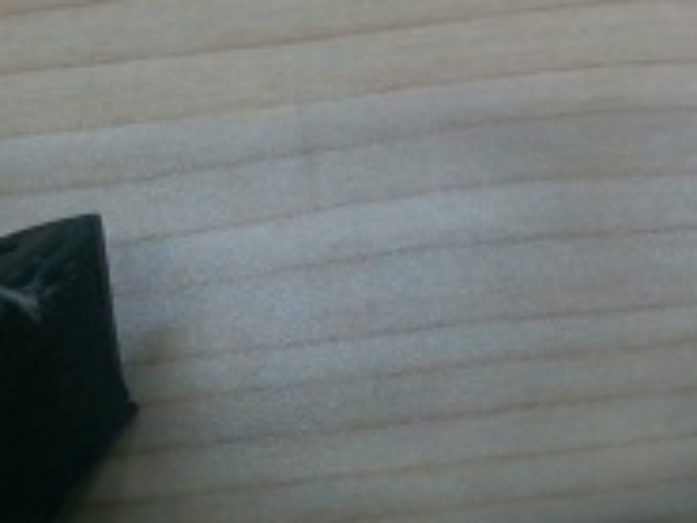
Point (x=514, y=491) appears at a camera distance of 9.5 centimeters.
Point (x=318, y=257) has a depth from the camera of 10.8 centimeters.
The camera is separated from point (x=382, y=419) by 10.0 centimeters.
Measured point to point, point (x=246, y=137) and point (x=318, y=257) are 2.1 centimeters apart.
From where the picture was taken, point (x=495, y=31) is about 11.9 centimeters away.
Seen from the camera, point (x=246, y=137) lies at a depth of 11.6 centimeters.
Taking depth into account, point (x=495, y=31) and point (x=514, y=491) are 6.6 centimeters apart.
